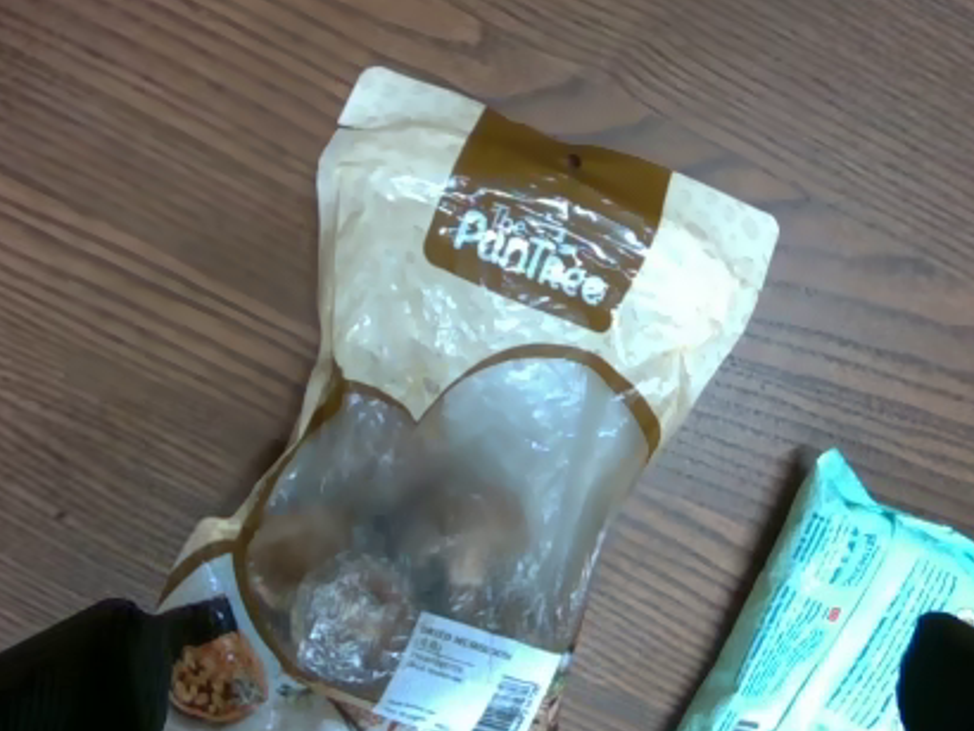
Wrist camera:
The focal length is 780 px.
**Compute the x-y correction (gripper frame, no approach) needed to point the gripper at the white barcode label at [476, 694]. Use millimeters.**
Left 15mm, down 121mm.

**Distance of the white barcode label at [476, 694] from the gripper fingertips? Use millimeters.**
Roughly 157mm.

